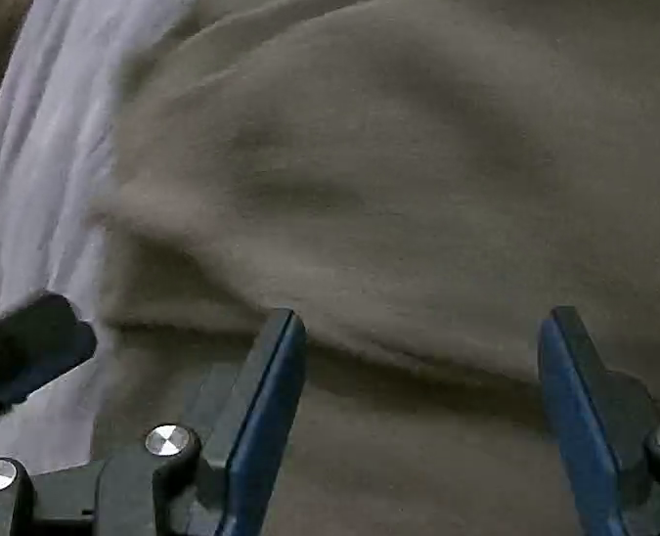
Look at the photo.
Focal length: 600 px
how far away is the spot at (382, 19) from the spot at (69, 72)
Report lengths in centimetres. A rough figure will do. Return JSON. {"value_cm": 33}
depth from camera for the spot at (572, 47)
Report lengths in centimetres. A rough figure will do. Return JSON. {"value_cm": 15}
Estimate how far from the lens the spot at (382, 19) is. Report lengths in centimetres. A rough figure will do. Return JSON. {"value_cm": 20}
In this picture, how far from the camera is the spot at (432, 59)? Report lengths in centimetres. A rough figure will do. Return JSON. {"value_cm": 18}
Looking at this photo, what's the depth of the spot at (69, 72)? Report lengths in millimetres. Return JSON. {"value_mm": 426}
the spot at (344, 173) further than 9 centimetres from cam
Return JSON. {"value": true}
